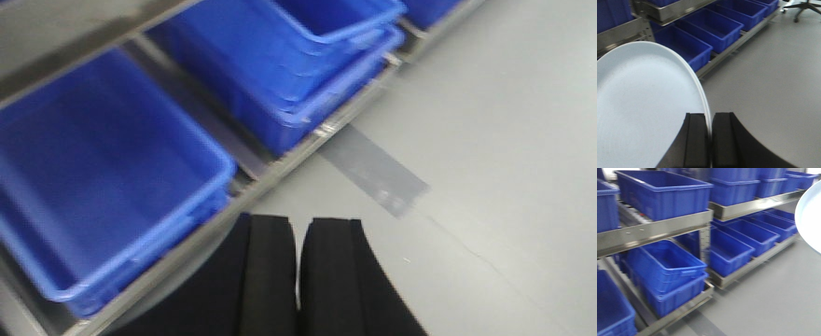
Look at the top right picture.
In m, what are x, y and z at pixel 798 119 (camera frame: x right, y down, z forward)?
(0.651, 0.302, 1.316)

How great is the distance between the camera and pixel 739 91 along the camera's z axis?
4.913 ft

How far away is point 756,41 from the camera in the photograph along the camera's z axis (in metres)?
2.021

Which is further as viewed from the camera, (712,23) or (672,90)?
(712,23)

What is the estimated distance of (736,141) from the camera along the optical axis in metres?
0.088

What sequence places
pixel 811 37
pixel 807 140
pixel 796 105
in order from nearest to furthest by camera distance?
pixel 807 140 < pixel 796 105 < pixel 811 37

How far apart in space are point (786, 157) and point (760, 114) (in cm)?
32.7

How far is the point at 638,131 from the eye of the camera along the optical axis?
176 millimetres

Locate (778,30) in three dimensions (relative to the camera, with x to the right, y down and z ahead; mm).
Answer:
(854, -596, 2209)

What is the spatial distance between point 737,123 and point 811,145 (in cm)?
132.6

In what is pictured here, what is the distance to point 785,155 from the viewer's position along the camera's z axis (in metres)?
1.222

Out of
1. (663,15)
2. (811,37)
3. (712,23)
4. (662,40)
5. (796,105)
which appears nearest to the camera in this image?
(663,15)

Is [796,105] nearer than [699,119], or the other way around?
[699,119]

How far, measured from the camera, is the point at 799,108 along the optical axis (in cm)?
138.5

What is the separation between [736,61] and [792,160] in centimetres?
96.1

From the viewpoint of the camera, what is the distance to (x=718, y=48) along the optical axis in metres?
1.509

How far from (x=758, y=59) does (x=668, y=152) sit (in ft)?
5.849

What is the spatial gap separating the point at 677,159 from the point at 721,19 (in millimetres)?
1798

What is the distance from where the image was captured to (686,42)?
1.518 metres

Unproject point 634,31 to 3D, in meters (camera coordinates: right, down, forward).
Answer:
(-0.361, -0.228, 0.863)

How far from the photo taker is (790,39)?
205.2cm

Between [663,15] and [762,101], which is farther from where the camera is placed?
[762,101]

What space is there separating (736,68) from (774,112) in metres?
0.545
